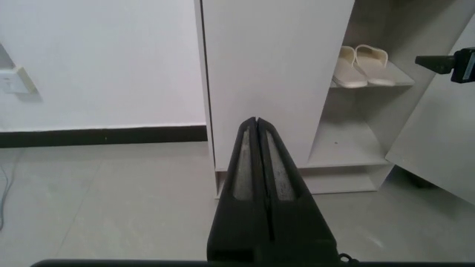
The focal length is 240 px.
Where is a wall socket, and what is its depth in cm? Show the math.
Location: (15, 81)
Endpoints: (18, 66), (18, 93)
Span in pixels = 93 − 66 = 27 px
Real span ≈ 6.4 cm
Depth = focal length × real span / span in pixels = 240 × 6.4 / 27 = 56.9 cm
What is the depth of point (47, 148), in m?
0.683
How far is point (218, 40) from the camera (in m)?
0.319
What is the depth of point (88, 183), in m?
0.609
